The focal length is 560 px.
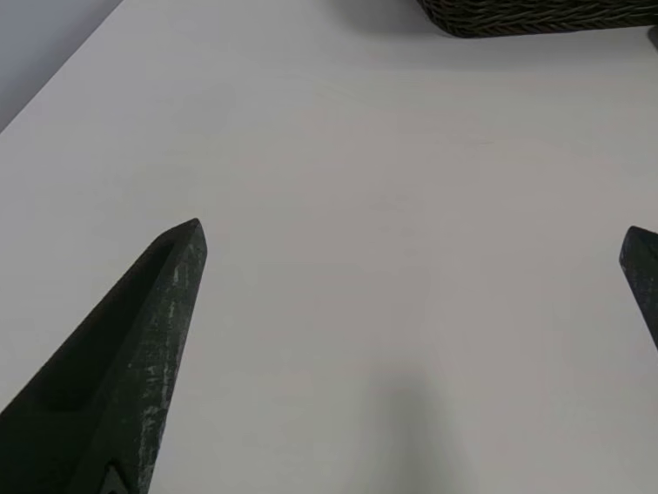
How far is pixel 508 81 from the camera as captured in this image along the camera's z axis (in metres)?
0.359

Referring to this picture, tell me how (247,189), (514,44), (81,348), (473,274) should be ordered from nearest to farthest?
(81,348)
(473,274)
(247,189)
(514,44)

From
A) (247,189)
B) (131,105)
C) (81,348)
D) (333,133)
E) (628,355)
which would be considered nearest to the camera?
(81,348)

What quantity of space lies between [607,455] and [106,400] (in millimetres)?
164

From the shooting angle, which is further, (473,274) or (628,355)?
(473,274)

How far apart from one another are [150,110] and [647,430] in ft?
1.017

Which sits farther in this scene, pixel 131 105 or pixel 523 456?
pixel 131 105

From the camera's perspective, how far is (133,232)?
0.879ft

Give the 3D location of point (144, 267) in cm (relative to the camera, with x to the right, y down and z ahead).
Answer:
(-3.3, 0.4, 10.3)

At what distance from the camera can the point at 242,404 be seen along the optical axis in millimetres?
198

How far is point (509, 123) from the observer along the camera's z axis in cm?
32.3

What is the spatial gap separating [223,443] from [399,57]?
29.4 centimetres

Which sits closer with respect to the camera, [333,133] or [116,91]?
[333,133]

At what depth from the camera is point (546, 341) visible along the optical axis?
0.210m

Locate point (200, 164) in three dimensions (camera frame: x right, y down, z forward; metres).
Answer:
(-0.067, -0.044, 0.305)

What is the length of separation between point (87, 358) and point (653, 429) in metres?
0.181

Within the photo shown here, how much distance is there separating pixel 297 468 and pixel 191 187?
0.162 metres

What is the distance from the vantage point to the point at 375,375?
20.4 cm

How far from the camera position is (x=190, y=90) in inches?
14.34

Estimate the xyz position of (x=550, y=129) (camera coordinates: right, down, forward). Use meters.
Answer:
(0.128, -0.068, 0.316)

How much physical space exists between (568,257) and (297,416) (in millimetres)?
138

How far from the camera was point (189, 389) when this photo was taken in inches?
8.01

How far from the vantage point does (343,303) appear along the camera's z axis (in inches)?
9.02
